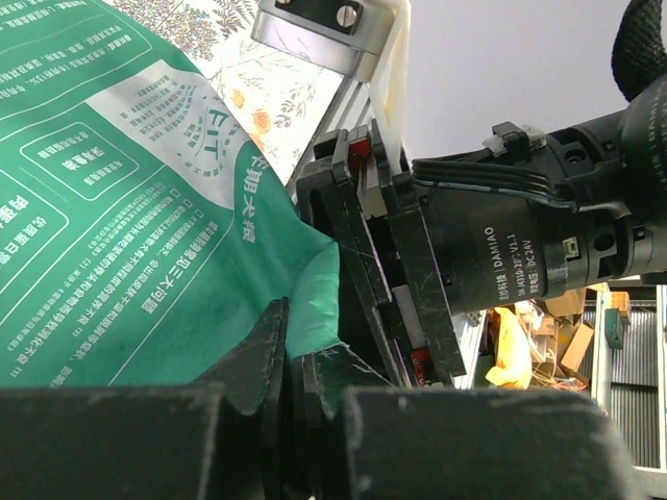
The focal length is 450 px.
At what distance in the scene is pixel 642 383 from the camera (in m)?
3.285

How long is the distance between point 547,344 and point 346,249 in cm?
345.6

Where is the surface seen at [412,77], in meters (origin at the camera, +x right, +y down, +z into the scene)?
(0.113, -0.251, 0.661)

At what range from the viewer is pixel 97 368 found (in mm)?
125

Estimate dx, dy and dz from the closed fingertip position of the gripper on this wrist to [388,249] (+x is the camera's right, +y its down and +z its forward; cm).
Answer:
(3.0, -2.0, 0.2)

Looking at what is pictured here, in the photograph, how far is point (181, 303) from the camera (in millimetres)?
138

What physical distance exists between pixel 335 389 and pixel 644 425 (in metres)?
3.922

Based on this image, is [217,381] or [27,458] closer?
[27,458]

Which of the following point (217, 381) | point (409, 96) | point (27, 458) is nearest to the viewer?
point (27, 458)

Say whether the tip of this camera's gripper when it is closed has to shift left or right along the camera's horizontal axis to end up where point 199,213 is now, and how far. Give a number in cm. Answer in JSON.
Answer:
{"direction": "left", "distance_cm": 3.3}

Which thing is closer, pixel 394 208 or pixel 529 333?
pixel 394 208

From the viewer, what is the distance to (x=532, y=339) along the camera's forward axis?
308.7 cm

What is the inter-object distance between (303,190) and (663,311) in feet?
13.341

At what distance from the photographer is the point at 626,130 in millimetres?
145

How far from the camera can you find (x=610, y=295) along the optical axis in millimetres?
3476

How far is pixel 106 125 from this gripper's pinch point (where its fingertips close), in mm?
92

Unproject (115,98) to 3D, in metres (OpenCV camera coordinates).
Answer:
(-0.079, -0.055, 0.156)

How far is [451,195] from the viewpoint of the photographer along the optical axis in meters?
0.154

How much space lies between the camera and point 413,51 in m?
0.630

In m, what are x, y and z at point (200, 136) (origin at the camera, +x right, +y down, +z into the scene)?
(-0.048, -0.041, 0.158)

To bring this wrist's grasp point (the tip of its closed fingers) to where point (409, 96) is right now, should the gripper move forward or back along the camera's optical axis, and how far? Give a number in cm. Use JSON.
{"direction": "forward", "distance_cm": 54.9}

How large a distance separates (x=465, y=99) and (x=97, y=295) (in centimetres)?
64.2

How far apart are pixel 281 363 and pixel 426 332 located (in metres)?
0.074

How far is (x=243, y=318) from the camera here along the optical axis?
0.145m

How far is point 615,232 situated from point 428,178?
6.1 cm

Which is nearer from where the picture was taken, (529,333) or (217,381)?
(217,381)

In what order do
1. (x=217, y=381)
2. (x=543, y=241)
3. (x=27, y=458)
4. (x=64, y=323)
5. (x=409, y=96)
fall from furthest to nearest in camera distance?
(x=409, y=96) → (x=543, y=241) → (x=64, y=323) → (x=217, y=381) → (x=27, y=458)
